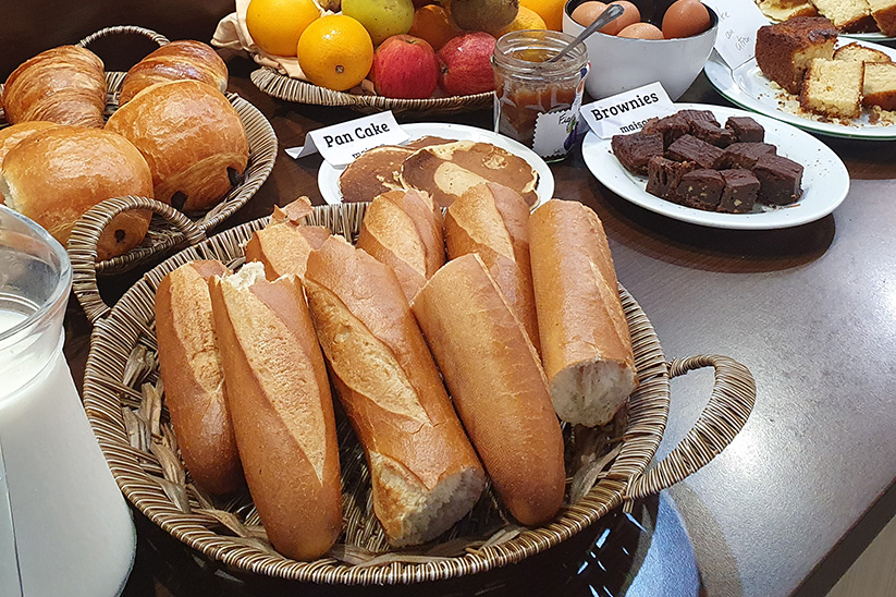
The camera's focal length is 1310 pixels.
(1) Camera-to-bread roll at (390, 393) range in centimetres? Roughly is fine.
Solution: About 75 cm from the camera.
(2) camera distance: the spot at pixel (200, 330) less than the spot at pixel (550, 104)? (yes/no)
Solution: Yes
(3) Estimate the camera's range to the plate of brownies at (722, 169). [centimetres] Roughly is fine.
Solution: Depth: 109 cm.
(4) What distance is the spot at pixel (219, 411) from the camera at in centimetres? Roughly is fine.
Solution: The spot at pixel (219, 411) sits about 76 cm away.
(5) Please compute the straight-line distance between the plate of brownies at (722, 169) and the bread roll at (390, 393). [centimetres] Roughly is fine.
Solution: 45 cm or so.
(6) The spot at pixel (28, 39) — depth in centimetres? Roughly is fine.
Solution: I'd say 127 cm.
